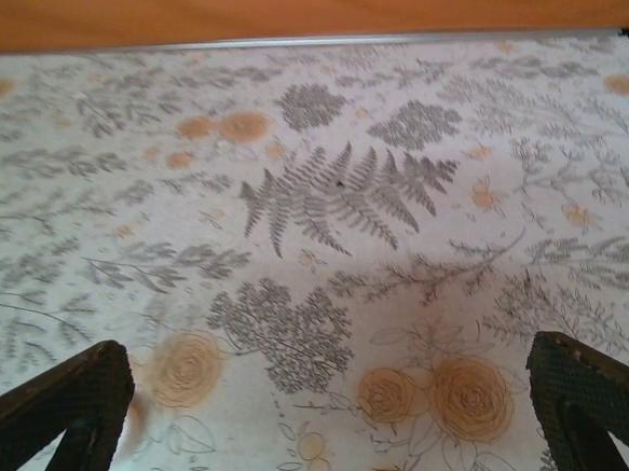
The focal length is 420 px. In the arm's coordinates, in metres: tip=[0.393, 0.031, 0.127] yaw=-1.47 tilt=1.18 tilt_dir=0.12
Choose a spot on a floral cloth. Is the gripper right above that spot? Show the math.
Floral cloth: at (326, 241)
Going straight down, the gripper lands at: (342, 463)
Offset right in the image: about -0.006 m
Offset up in the image: about 0.123 m
Image right, in the arm's axes = (cos(yaw), sin(yaw)) = (cos(-1.47), sin(-1.47)) = (0.101, -0.995)
Image up, in the arm's axes = (-sin(yaw), cos(yaw)) = (0.995, 0.101)
Move = offset right * image right + offset up * image up = -0.006 * (0.101, -0.995) + 0.123 * (0.995, 0.101) = (0.122, 0.018) m
Goal = tip + move = (0.393, 0.031) + (0.122, 0.018) = (0.515, 0.049) m
Length of the move = sqrt(0.122^2 + 0.018^2) = 0.123 m
Lined up (within 0.02 m)? 0.123 >= 0.02, so no
